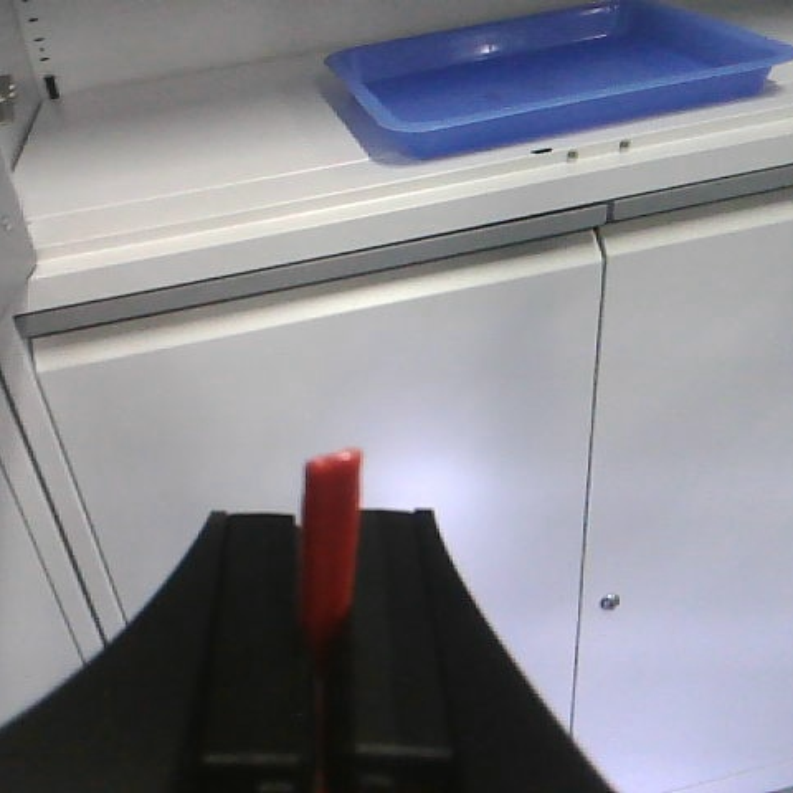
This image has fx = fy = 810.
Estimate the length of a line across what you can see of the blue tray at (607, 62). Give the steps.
Physical size ≈ 32.2 cm
Endpoints: (364, 107), (759, 34)
Size in the image = √((759 - 364)² + (107 - 34)²) = 402 px
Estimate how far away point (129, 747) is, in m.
0.068
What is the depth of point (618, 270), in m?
0.602
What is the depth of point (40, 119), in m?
0.816
